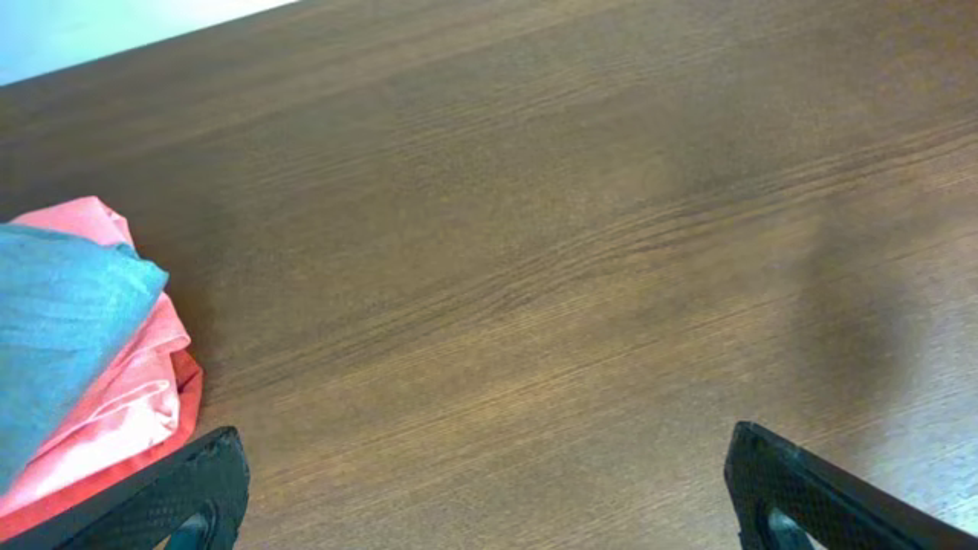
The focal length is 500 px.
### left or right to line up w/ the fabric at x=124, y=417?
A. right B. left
B

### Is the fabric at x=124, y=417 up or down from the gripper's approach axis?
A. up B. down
B

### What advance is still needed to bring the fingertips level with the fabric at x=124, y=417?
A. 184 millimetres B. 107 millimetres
A

